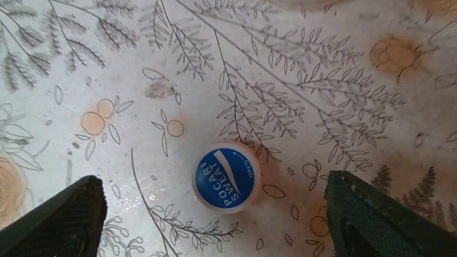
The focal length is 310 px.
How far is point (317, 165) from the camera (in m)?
0.139
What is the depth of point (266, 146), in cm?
14.3
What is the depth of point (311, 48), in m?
0.146
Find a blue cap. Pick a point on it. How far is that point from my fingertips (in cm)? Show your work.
Where the fingertips would meet: pixel (215, 189), depth ≈ 9.6 cm
Blue cap: pixel (226, 177), depth ≈ 12.8 cm
Forward = object depth - fingertip depth = 12.8 - 9.6 = 3.2 cm
Right of the fingertips ≈ 0.5 cm
Down from the fingertips ≈ 0.6 cm
Distance = √(forward² + right² + down²) = √(3.2² + 0.5² + 0.6²) = 3.3 cm
